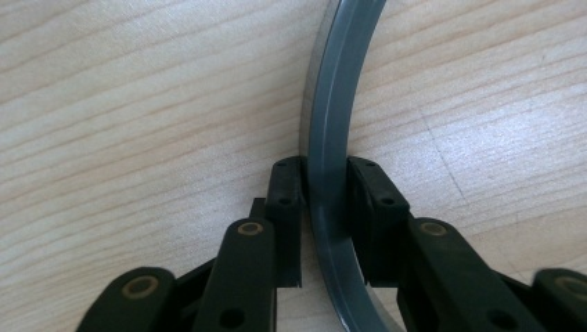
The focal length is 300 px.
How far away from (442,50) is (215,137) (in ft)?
0.267

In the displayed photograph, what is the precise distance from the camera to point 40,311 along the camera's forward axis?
124 millimetres

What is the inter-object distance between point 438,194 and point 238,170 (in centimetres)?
7.3

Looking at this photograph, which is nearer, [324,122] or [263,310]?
[263,310]

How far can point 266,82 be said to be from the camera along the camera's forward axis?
100 millimetres

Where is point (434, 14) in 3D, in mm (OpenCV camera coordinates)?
(44, -49, 95)

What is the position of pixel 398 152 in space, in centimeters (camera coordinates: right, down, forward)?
(3.7, -0.5, 10.6)

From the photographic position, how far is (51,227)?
11.4cm

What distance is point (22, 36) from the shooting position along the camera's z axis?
0.097m

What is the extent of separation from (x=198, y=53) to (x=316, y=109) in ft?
0.153

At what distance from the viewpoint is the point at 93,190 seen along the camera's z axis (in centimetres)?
11.0

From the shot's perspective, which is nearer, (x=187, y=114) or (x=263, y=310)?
(x=263, y=310)

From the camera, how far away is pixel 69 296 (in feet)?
0.401

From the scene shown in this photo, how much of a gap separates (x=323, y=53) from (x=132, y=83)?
0.217 feet

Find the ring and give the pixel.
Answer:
(339, 83)

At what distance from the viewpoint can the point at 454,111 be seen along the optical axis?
10.3 centimetres

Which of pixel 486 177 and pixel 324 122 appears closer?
pixel 324 122

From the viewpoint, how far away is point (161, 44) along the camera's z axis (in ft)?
0.320
